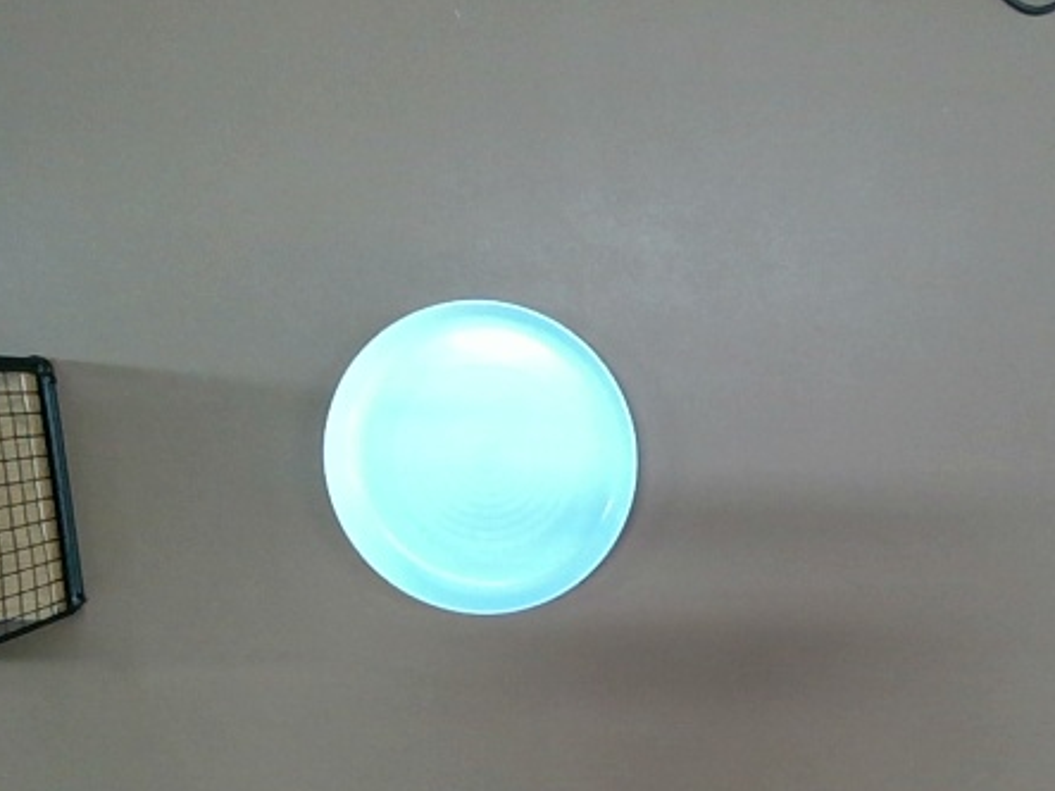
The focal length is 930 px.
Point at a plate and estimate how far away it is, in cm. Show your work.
Pixel: (477, 451)
Edges: (325, 457), (637, 457)
Apparent span = 637 - 325 = 312 px
True span ~ 18.6 cm
Distance = focal length * true span / apparent span = 930 * 18.6 / 312 = 55.4 cm
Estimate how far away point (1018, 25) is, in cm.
51.1
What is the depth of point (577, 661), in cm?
57.5
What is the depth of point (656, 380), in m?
0.547
